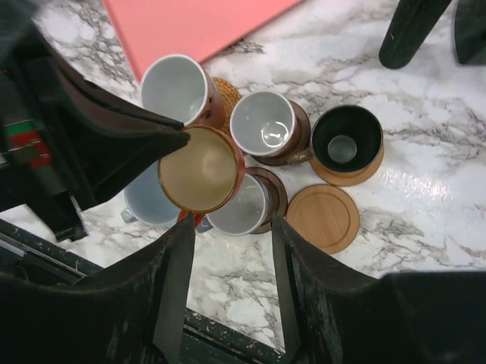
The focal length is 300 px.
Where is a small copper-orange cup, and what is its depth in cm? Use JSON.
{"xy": [201, 176], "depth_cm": 25.2}
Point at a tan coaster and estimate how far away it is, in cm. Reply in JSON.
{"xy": [323, 212], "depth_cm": 37.7}
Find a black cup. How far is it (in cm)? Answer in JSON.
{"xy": [346, 140], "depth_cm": 36.3}
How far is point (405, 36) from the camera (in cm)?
28.5
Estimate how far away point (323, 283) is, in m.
0.07
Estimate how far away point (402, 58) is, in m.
0.33
